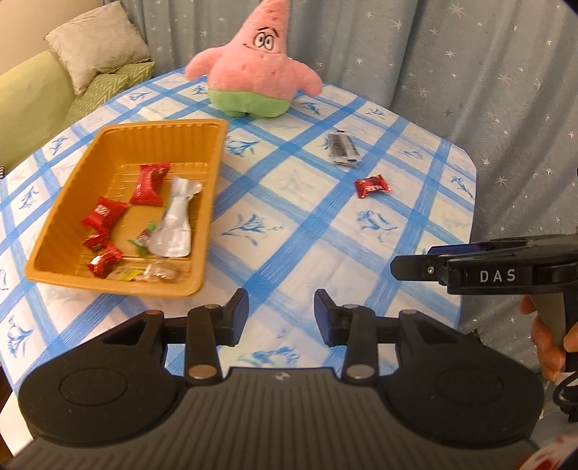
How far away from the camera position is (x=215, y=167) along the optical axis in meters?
0.299

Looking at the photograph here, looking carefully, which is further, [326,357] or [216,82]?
[216,82]

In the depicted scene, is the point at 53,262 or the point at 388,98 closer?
the point at 53,262

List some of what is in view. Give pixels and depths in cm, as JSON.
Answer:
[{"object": "orange plastic tray", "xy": [213, 174], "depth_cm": 29.2}, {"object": "pink star plush toy", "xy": [257, 65], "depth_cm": 38.0}, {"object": "silver wrapper", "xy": [175, 221], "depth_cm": 29.8}, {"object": "silver snack packet", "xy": [342, 149], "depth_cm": 41.3}]

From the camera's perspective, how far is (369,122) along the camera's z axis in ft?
1.729

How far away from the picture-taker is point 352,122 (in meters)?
0.517

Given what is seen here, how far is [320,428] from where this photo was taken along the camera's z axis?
4.2 cm

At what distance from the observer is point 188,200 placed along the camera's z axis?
320 millimetres

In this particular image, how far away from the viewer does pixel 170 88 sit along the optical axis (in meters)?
0.553

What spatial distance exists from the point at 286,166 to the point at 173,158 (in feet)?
0.583

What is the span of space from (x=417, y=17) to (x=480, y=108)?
26.3cm

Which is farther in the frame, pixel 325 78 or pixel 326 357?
pixel 325 78

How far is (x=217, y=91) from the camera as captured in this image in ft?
1.378

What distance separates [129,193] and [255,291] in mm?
237

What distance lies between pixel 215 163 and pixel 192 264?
13.6cm

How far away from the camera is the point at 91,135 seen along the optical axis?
43.0 centimetres

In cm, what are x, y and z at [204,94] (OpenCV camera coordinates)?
(-17.4, -30.3, 53.6)

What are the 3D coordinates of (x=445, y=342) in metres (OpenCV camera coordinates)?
(0.053, 0.037, 0.070)
